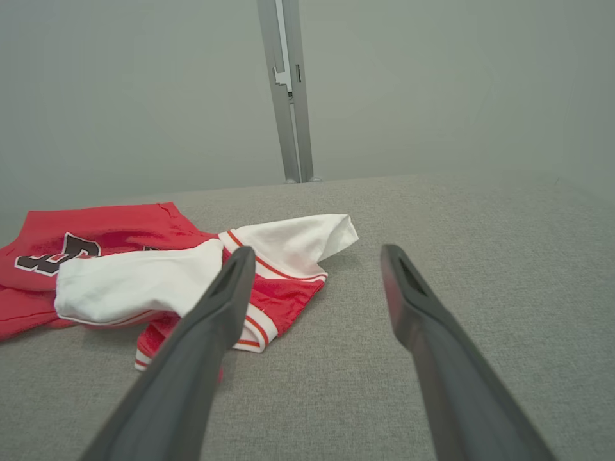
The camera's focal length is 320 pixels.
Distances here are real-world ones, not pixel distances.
direct distance the spot at pixel (279, 44)–the spot at pixel (241, 73) - 104 mm
the spot at pixel (582, 269) observed depth - 296 mm
the spot at pixel (260, 64) to the spot at pixel (194, 236) depth separation - 344 mm
range the spot at pixel (582, 269) to the spot at pixel (49, 97) - 1045 mm
